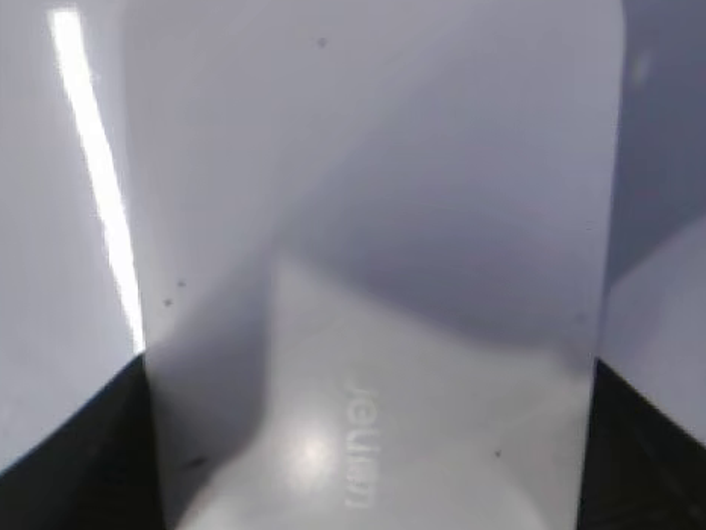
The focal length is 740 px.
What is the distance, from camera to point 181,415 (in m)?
0.104

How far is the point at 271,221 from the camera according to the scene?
9.3 centimetres

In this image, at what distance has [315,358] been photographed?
0.099 meters

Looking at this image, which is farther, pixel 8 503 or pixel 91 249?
pixel 91 249

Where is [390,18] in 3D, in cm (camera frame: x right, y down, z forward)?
(0.4, -2.8, 8.4)

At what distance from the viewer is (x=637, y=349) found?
147 mm

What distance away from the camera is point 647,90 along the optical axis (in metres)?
0.128

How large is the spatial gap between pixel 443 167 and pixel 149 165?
36 millimetres

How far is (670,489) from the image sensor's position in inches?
3.16

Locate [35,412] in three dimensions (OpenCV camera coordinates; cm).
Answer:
(-8.0, 3.7, 19.3)

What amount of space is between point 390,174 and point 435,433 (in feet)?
0.120

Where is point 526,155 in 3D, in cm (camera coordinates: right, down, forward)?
(2.1, -1.3, 8.9)

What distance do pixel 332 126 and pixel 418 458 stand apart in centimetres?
4.7

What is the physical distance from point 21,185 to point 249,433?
9.6cm

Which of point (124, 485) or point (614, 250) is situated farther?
point (614, 250)

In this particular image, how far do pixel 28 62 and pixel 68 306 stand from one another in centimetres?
5.6

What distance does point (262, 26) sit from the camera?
86mm

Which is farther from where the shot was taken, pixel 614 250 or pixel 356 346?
pixel 614 250

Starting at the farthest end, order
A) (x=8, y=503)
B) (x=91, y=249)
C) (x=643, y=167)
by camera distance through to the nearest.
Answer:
(x=91, y=249) → (x=643, y=167) → (x=8, y=503)

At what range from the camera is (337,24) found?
0.279 ft

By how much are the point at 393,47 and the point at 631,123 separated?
63 mm

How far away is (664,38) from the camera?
12.4 centimetres

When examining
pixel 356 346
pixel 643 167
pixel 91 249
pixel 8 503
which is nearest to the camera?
pixel 8 503
